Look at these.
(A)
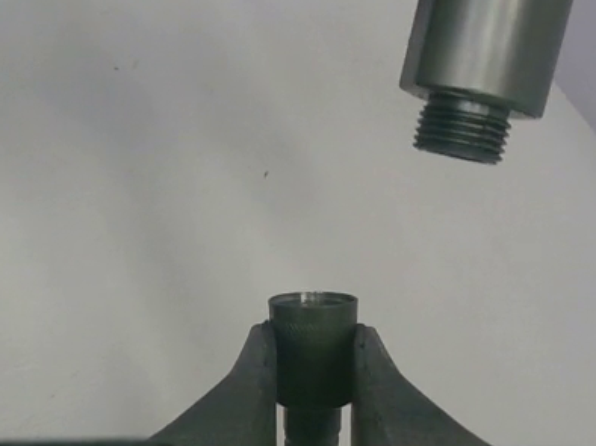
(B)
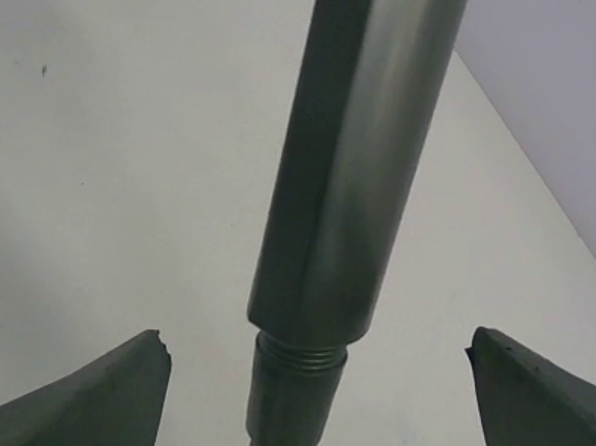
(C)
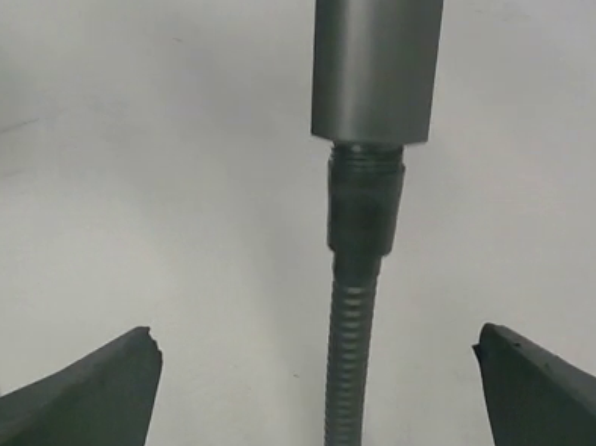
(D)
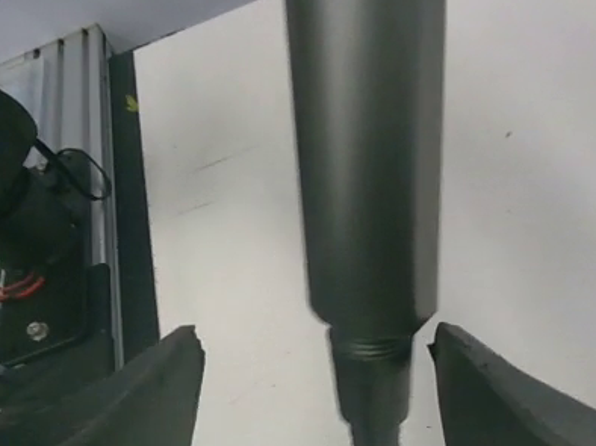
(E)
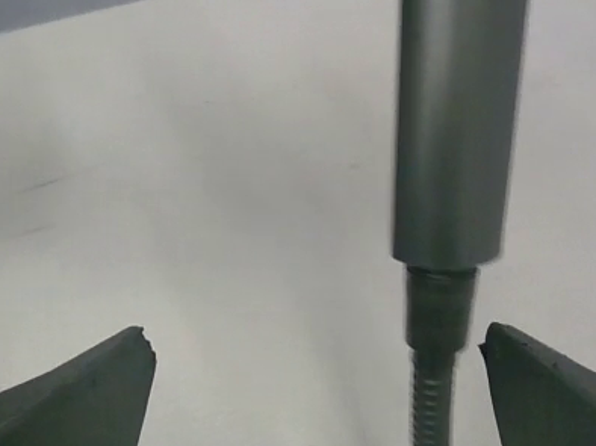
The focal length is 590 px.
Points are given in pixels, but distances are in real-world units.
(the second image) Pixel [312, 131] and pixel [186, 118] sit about 0.282 metres from each other.
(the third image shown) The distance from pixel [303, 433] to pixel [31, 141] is 0.280 metres.
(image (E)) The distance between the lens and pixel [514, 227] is 0.406 metres.
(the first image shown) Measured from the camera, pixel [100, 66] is 0.449 metres away.
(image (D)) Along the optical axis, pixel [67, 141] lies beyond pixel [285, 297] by 0.172 metres.
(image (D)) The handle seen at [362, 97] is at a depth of 0.110 metres.
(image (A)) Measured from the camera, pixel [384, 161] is 0.505 metres away.
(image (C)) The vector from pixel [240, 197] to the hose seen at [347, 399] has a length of 0.234 metres.
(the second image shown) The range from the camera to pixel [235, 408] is 0.321 metres.
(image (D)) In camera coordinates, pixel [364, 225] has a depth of 0.118 metres.
